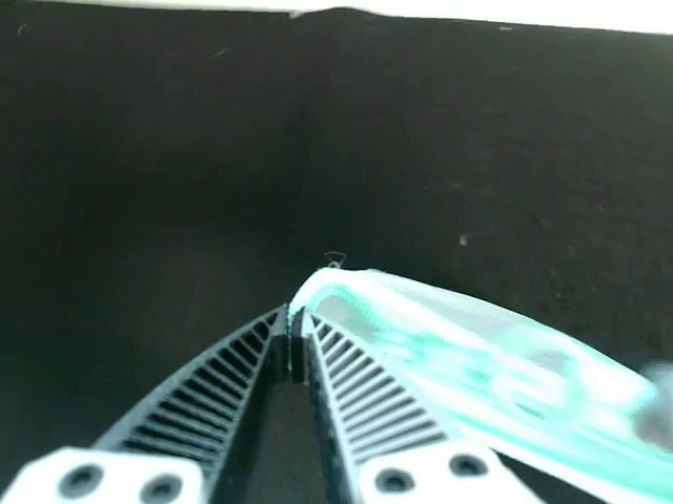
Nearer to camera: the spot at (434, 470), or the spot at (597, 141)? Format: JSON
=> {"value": "spot at (434, 470)"}
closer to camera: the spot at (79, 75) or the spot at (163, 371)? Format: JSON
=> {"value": "spot at (163, 371)"}
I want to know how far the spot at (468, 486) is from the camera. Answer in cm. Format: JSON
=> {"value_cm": 7.1}
